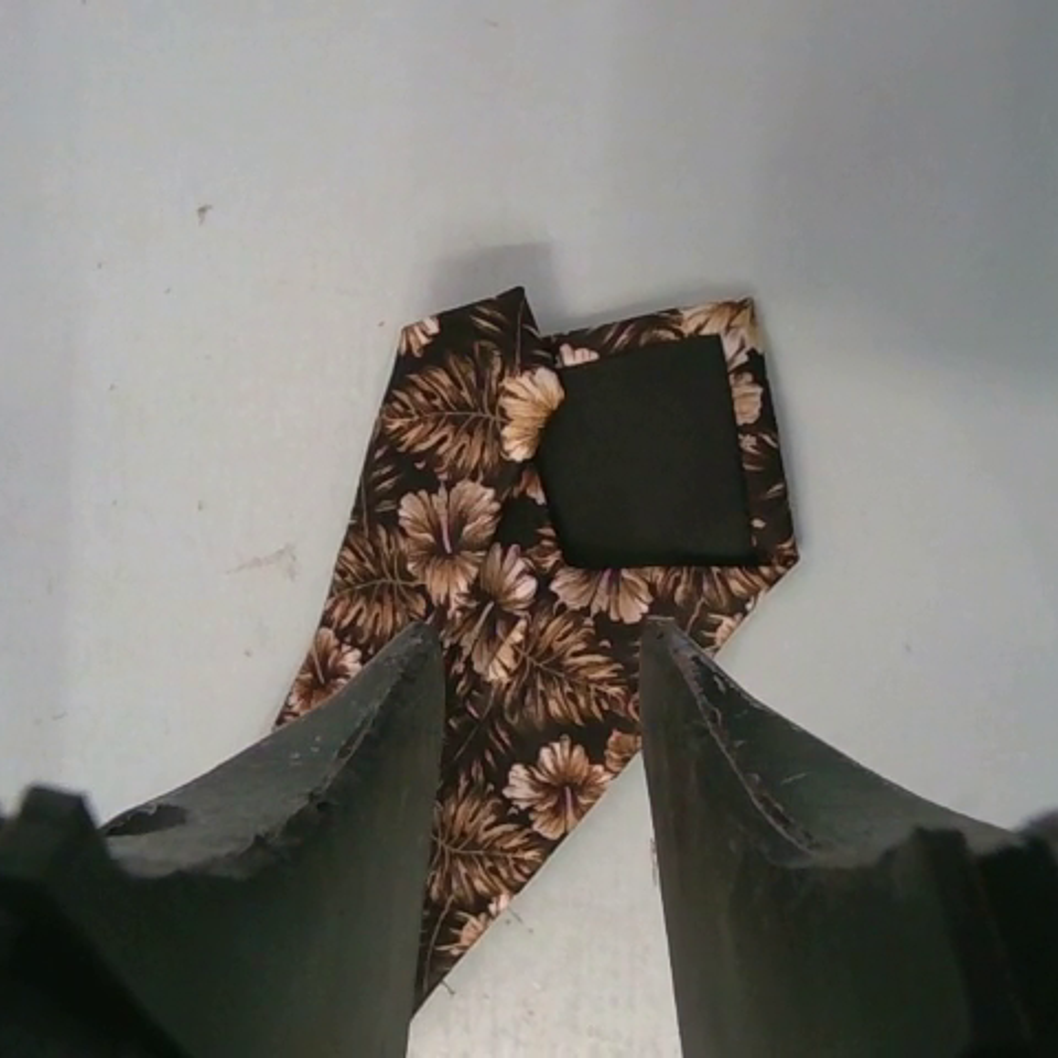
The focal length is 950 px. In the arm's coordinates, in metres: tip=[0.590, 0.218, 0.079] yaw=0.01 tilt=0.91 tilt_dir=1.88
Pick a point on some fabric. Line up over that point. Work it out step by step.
Fabric: pixel (613, 413)
Spot straight below the gripper: (646, 601)
Error right in the image ≈ -0.006 m
Error up in the image ≈ 0.041 m
Image right, in the arm's axes = (cos(yaw), sin(yaw)) = (cos(0.01), sin(0.01)) = (1.000, 0.010)
Image up, in the arm's axes = (-sin(yaw), cos(yaw)) = (-0.010, 1.000)
Move = error right * image right + error up * image up = -0.006 * (1.000, 0.010) + 0.041 * (-0.010, 1.000) = (-0.006, 0.041) m
Goal = tip + move = (0.590, 0.218) + (-0.006, 0.041) = (0.584, 0.259) m
Distance to move = sqrt((-0.006)^2 + 0.041^2) = 0.041 m
Lined up before the move (within 0.02 m)? 0.041 >= 0.02, so no
